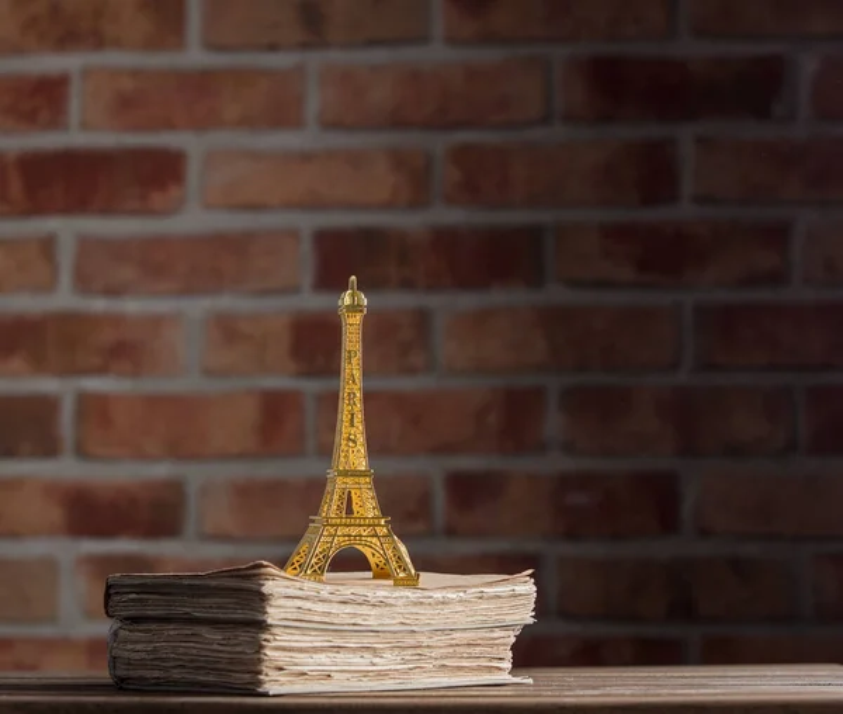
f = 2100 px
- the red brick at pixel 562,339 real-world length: 20 cm
